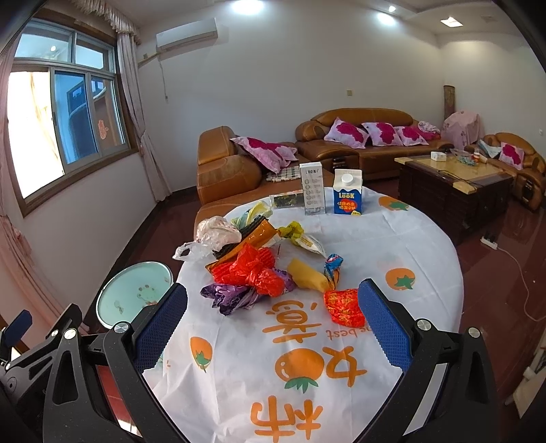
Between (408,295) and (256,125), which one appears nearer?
(408,295)

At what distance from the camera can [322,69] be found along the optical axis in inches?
91.09

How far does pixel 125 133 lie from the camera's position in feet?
6.22

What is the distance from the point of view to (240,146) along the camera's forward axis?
165.8 centimetres

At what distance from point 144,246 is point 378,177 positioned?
2.58m

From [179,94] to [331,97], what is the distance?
6.799 ft

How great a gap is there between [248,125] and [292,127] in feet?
1.93

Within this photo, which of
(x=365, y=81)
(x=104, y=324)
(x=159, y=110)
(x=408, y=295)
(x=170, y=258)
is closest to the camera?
(x=408, y=295)

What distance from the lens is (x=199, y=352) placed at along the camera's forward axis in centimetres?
24.8

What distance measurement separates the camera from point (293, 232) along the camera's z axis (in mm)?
446

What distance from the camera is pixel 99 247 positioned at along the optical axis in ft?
4.04

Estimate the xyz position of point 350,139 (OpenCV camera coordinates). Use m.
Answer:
(0.914, -0.957, 2.127)

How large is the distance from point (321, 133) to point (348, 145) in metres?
0.40

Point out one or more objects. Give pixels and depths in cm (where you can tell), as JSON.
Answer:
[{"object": "white box", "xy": [312, 189], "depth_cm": 50.7}, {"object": "purple wrapper", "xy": [232, 296], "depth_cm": 27.5}, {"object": "clear bag", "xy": [213, 235]}, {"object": "orange foil packet", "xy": [254, 237], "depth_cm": 38.1}, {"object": "blue-and-white carton", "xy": [348, 197], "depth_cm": 49.1}, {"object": "small red packet", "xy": [343, 306], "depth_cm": 25.0}]

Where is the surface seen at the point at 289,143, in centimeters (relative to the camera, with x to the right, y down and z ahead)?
(24.1, -101.1, 253.3)

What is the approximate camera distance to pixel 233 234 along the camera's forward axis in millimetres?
328

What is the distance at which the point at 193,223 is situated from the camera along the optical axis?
2105 mm

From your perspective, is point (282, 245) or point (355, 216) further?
point (355, 216)
